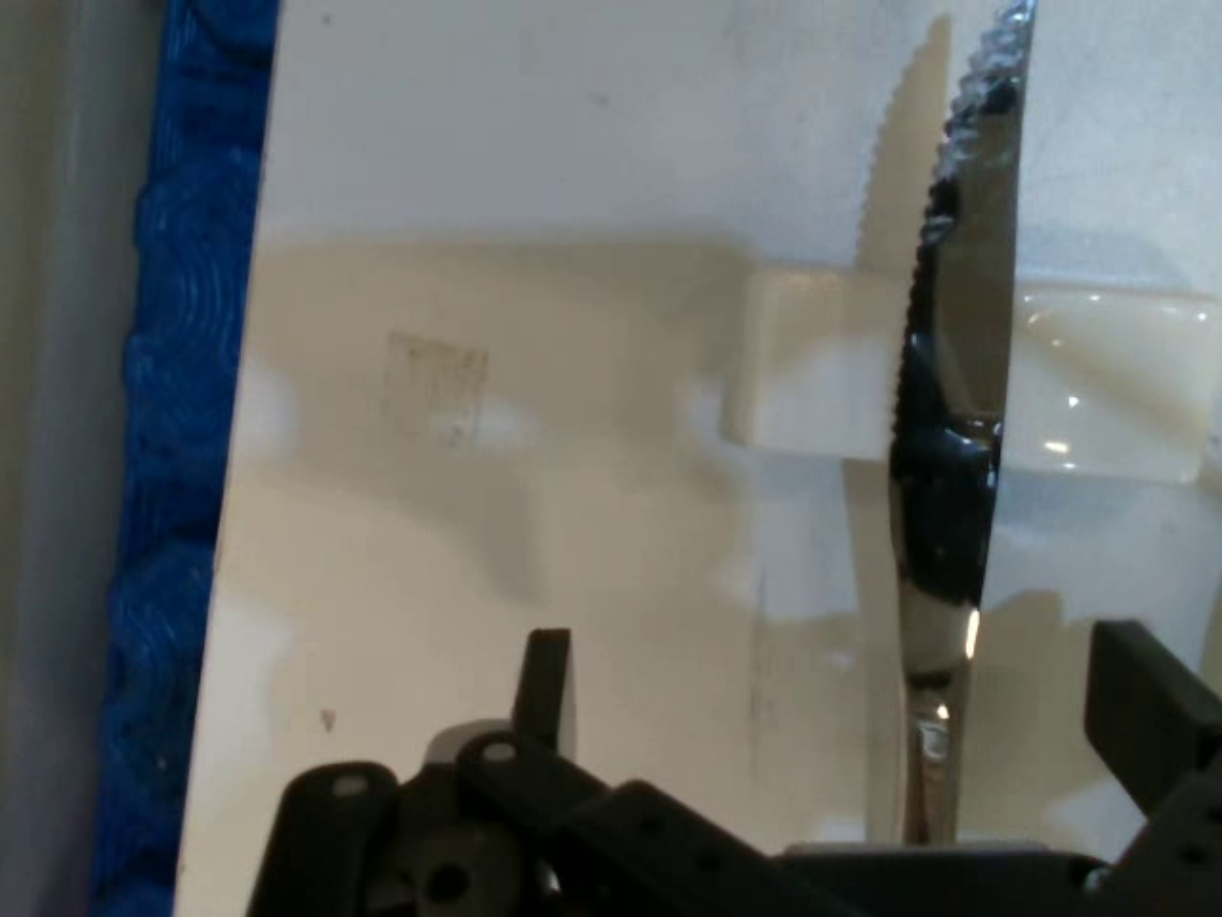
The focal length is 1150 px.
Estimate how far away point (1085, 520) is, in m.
0.206
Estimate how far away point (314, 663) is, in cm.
22.7
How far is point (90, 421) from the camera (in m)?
0.510
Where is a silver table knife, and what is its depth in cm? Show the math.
Pixel: (961, 304)
Opposite edges: (896, 414), (1002, 424)
Apparent span = sqrt((1002 - 896)^2 + (424 - 414)^2) = 106 px
True span ≈ 1.6 cm
Depth = focal length * true span / apparent span = 1150 * 1.6 / 106 = 17.4 cm
